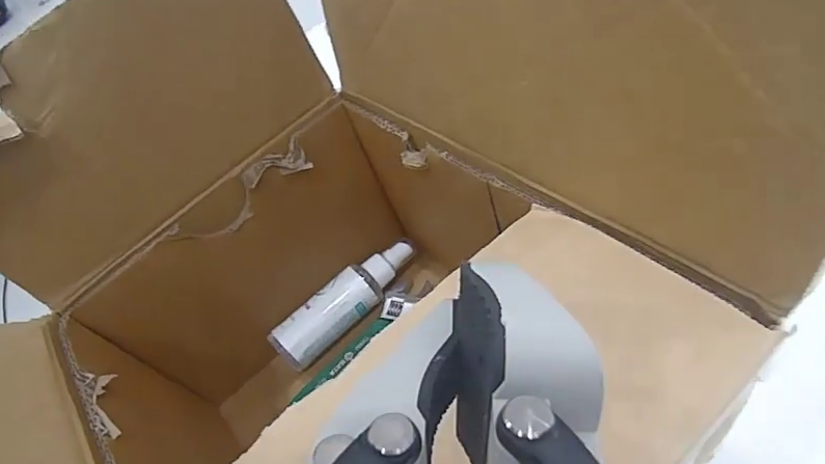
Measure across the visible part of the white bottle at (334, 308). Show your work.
Physical size ≈ 13.7 cm
Edges: (282, 354), (410, 243)
Size in pixels = √((410 - 282)² + (354 - 243)²) = 169 px
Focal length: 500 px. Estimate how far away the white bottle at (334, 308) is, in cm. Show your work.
Distance from the camera = focal length · physical size / size in pixels = 500 · 13.7 / 169 = 40.5 cm
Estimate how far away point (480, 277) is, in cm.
11.7
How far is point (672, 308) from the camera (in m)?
0.188
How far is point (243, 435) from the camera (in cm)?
39.3
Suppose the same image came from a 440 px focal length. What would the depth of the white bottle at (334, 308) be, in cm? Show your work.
Distance from the camera = focal length · physical size / size in pixels = 440 · 13.7 / 169 = 35.7 cm
